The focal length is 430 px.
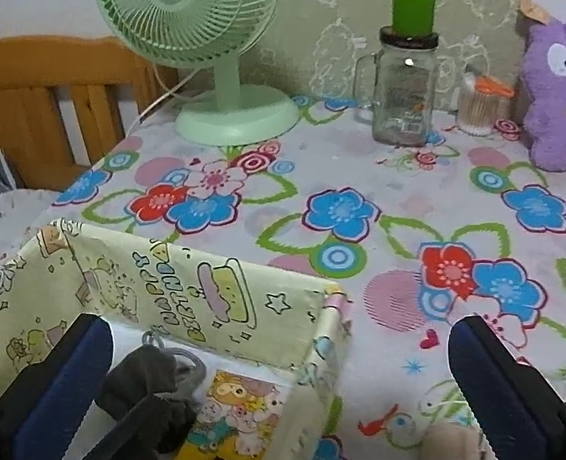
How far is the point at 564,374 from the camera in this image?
25.4 cm

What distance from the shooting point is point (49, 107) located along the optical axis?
2.529 feet

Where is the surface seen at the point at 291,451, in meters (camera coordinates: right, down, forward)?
(0.003, 0.085, 0.149)

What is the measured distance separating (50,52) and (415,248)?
0.729 meters

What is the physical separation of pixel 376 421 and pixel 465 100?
445 millimetres

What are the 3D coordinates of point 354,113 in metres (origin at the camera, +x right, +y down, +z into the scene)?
(0.104, -0.167, 0.597)

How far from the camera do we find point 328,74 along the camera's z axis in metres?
0.628

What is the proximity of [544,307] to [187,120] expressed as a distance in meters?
0.483

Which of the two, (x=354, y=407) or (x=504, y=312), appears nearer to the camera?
(x=354, y=407)

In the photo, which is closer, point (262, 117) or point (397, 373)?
point (397, 373)

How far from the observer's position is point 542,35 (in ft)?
1.486

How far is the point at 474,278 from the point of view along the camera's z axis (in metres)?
0.339

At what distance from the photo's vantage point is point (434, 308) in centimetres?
31.8

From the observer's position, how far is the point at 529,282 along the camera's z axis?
328 millimetres

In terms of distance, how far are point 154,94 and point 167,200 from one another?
31.9 cm

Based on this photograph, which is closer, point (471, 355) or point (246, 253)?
point (471, 355)

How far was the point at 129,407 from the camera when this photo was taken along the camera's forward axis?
0.716 ft
